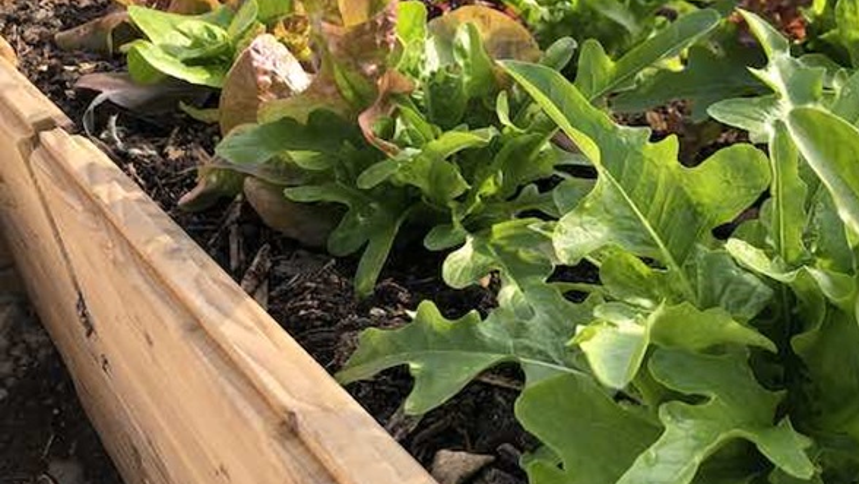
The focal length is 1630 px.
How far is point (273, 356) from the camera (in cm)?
67.2
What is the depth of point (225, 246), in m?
0.80
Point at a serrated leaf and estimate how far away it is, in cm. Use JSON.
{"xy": [642, 182], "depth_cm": 60.2}
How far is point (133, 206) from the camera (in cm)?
78.8
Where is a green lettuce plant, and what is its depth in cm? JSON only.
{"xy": [401, 125], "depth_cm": 74.8}
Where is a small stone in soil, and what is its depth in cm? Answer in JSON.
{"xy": [456, 467], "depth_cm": 64.1}
